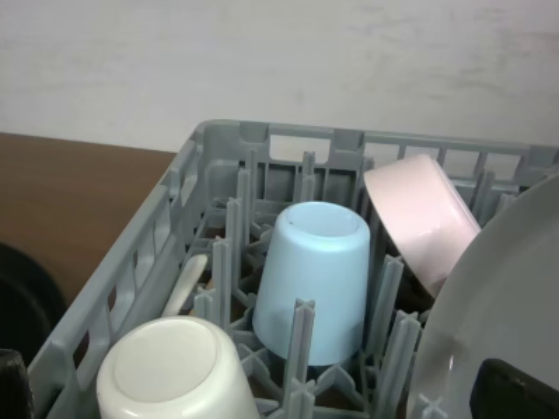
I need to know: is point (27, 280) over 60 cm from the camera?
no

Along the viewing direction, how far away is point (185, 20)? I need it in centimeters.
around 56.5 cm

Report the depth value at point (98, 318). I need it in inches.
around 8.8 in

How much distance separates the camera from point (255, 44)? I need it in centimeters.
around 56.7 cm

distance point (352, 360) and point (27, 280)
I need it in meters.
around 0.264 m

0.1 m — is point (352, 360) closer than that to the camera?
no

